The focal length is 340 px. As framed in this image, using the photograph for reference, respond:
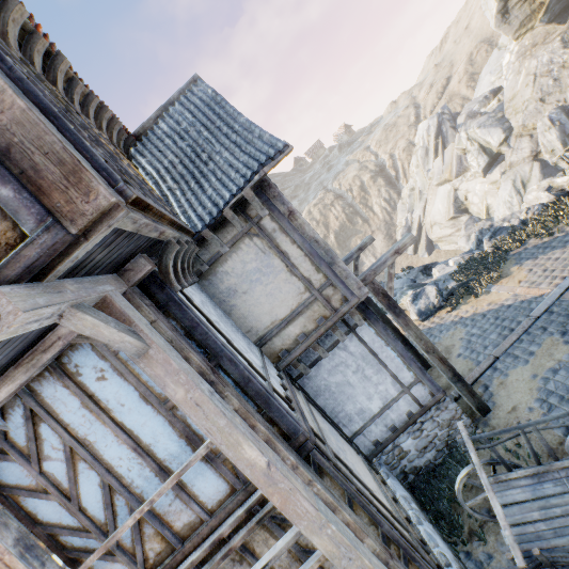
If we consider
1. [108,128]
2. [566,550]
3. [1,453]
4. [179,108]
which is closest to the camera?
[1,453]

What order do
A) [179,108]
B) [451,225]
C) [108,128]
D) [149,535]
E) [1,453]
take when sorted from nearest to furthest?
1. [1,453]
2. [149,535]
3. [108,128]
4. [179,108]
5. [451,225]

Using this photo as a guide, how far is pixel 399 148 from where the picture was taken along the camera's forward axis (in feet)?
178

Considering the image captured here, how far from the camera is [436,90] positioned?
181 feet

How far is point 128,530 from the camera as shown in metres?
4.13

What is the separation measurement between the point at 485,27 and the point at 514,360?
64354 millimetres

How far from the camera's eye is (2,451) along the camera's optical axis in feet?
12.7

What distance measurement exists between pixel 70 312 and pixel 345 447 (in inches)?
214

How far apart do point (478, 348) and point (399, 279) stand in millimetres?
7223

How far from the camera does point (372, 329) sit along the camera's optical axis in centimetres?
737

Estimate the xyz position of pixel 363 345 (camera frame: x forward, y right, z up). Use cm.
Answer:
(740, 165, -126)

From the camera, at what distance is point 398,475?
7636 mm

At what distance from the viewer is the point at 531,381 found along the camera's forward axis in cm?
769

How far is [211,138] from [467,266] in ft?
34.0

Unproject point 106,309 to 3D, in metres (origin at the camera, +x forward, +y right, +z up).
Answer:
(2.98, -1.59, -0.21)

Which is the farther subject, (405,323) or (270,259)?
(405,323)

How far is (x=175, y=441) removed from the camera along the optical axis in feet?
13.6

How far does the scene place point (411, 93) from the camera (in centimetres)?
7042

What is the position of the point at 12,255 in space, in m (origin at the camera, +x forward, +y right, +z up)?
(1.97, -1.63, 0.18)

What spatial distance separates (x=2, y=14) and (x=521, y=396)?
411 inches

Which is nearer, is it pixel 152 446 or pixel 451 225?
pixel 152 446

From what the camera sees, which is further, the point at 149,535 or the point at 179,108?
the point at 179,108

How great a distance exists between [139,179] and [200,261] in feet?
6.83
